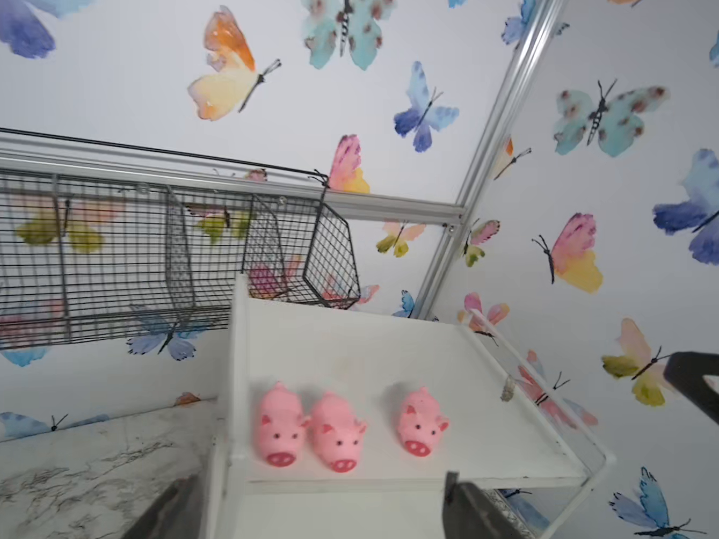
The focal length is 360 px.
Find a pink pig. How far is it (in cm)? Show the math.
Pixel: (340, 430)
Opposite edges: (317, 453), (353, 416)
Span in the image = √((353 - 317)² + (453 - 416)²) = 52 px
Actual span ≈ 3.2 cm
Depth = focal length · actual span / span in the image = 360 · 3.2 / 52 = 22.2 cm
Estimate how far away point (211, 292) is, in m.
0.561
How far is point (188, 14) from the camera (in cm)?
39.4
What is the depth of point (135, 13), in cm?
37.3
